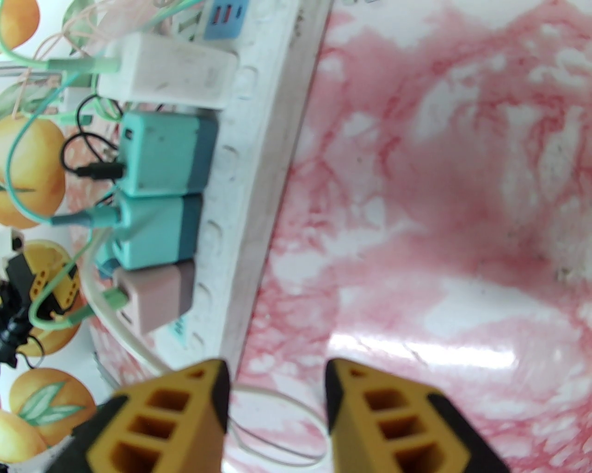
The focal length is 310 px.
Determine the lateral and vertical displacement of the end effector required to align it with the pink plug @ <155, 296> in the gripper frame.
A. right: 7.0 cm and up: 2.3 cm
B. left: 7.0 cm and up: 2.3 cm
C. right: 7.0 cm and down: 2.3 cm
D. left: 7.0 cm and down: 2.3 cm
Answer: D.
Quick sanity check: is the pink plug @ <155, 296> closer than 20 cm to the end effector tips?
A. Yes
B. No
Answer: A.
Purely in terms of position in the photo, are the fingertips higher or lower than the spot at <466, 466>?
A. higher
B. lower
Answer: A.
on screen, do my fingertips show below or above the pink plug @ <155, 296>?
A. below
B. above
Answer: A.
